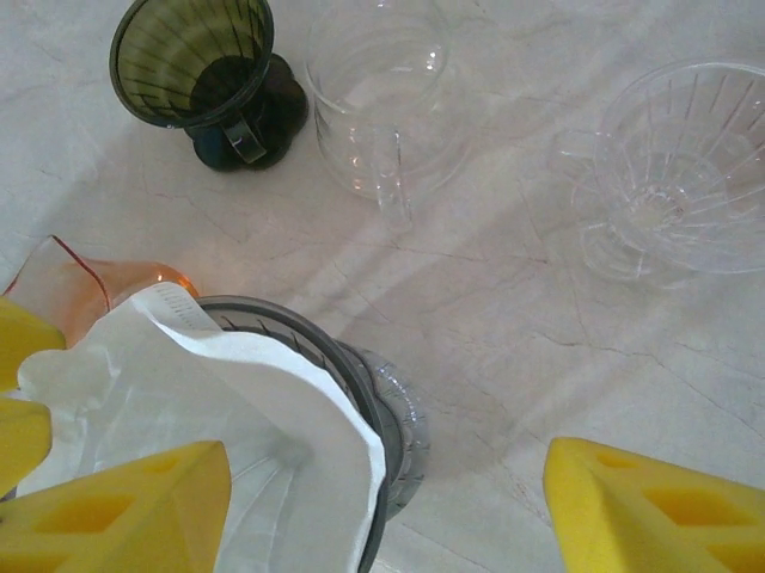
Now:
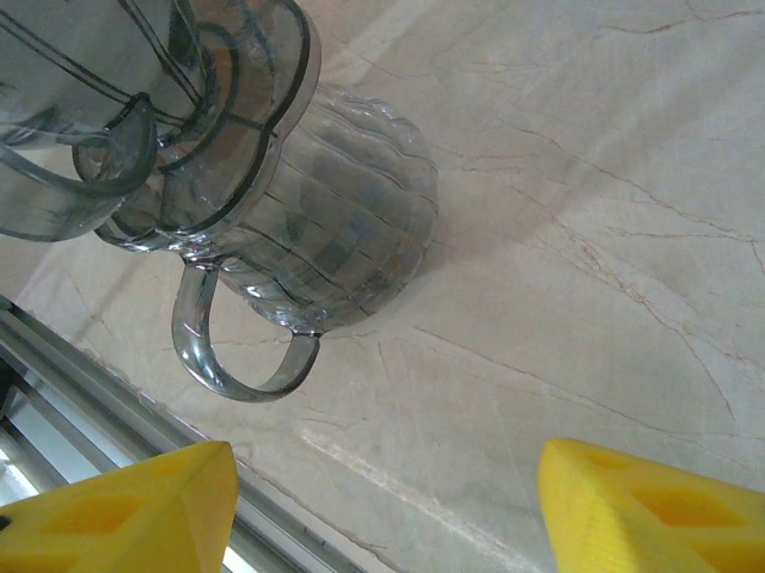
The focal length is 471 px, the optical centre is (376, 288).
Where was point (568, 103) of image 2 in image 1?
[512, 379]
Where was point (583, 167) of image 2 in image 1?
[520, 428]
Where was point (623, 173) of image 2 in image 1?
[543, 438]
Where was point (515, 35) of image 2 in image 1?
[480, 317]
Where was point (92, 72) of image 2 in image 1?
moved
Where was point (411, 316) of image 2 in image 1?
[400, 515]
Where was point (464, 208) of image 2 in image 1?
[440, 440]
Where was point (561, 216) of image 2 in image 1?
[504, 460]
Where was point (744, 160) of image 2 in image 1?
[607, 445]
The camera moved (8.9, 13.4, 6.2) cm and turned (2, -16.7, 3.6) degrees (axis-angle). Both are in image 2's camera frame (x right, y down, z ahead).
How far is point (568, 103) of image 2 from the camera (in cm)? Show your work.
Same point in image 1: (512, 379)
Lens distortion: small
With the camera's turn undone = (512, 379) rotated by (-2, 16.7, -3.6) degrees = (689, 396)
Disparity in y = 396 − 103 = 293 px
Pixels from centre = 396 − 288 = 108 px
Depth = (focal length × move down − pixels from centre × move ahead) ÷ disparity = (471 × 13.4 − 108 × 6.2) ÷ 293 = (6311.4 − 669.6) ÷ 293 = 5641.8 ÷ 293 = 19.3 cm
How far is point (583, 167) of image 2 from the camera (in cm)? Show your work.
Same point in image 1: (520, 428)
Lens distortion: small
With the camera's turn undone = (520, 428) rotated by (-2, 16.7, -3.6) degrees = (704, 454)
Disparity in y = 454 − 167 = 287 px
Pixels from centre = 454 − 288 = 166 px
Depth = (focal length × move down − pixels from centre × move ahead) ÷ disparity = (471 × 13.4 − 166 × 6.2) ÷ 287 = (6311.4 − 1029.2) ÷ 287 = 5282.2 ÷ 287 = 18.4 cm
